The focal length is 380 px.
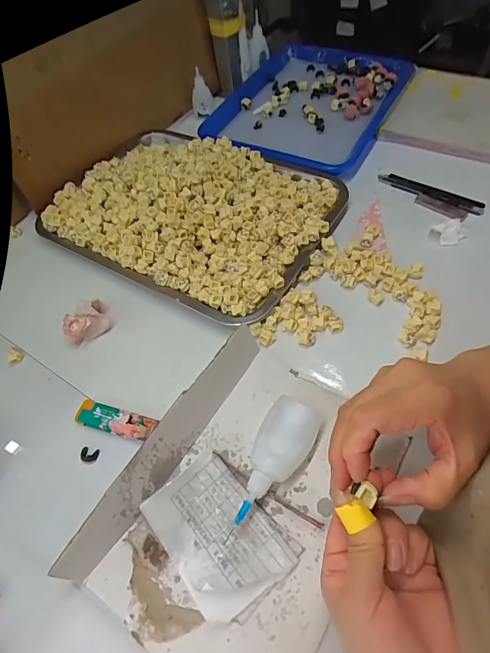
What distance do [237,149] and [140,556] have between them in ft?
1.575

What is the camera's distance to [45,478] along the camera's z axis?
0.332 metres

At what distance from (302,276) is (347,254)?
0.216 ft

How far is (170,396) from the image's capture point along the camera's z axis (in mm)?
362

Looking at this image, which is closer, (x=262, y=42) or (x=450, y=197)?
(x=450, y=197)

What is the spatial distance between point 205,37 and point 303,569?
0.745 metres

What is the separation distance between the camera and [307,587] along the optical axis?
268 mm

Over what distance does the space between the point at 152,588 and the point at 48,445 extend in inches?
6.21

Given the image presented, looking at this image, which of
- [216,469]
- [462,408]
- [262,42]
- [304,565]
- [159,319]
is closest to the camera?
[462,408]

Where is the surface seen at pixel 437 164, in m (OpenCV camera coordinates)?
(0.271, -0.228, 0.529)

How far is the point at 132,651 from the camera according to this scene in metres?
0.257

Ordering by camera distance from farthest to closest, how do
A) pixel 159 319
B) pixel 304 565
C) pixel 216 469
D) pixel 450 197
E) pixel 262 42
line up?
pixel 262 42 → pixel 450 197 → pixel 159 319 → pixel 216 469 → pixel 304 565

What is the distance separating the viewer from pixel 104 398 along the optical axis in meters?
0.368

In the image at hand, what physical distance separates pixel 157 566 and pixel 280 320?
23.9 centimetres

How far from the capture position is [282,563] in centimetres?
26.7

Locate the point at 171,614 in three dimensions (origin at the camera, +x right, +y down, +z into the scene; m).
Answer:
(-0.052, 0.203, 0.265)

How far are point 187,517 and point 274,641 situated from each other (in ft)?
0.326

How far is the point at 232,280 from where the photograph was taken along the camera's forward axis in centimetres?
40.6

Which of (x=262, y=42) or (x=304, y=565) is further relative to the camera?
(x=262, y=42)

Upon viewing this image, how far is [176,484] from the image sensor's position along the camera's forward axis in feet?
1.006

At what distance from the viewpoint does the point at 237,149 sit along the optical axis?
51.5 cm

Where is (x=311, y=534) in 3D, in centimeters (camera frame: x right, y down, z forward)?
(5.0, 15.8, 28.6)

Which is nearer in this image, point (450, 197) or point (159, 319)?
point (159, 319)
